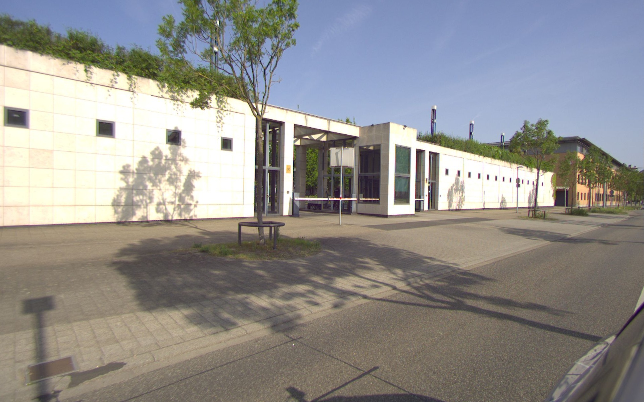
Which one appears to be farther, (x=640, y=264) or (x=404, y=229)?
(x=404, y=229)

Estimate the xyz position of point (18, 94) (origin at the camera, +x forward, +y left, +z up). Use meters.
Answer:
(10.55, 9.48, 3.14)

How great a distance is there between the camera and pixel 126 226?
38.6 ft

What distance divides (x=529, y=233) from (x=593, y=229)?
6.54 meters

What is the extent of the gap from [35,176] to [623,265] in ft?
55.1

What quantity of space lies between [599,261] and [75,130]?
16.2m

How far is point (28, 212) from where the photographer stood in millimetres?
10756

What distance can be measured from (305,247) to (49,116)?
9.71 metres

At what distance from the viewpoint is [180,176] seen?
1402cm

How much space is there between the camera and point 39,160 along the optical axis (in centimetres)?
1092

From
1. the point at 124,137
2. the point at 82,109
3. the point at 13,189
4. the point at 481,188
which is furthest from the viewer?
the point at 481,188

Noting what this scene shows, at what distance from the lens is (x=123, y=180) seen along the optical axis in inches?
497

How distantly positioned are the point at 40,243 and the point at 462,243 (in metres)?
11.9

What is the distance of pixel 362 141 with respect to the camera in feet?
70.2

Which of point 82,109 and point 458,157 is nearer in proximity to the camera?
point 82,109

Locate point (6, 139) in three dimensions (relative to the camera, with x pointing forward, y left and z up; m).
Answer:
(10.38, 9.71, 1.74)

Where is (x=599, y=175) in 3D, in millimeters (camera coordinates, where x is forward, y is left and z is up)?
(41198, -34822, 2592)

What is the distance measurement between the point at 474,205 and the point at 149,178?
30549 mm

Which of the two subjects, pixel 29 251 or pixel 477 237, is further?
pixel 477 237

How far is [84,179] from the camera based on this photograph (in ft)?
38.6

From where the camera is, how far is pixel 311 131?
810 inches

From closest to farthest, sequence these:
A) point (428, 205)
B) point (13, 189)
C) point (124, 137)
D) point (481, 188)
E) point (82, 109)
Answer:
point (13, 189) < point (82, 109) < point (124, 137) < point (428, 205) < point (481, 188)

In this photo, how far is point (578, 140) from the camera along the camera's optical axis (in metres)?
68.4
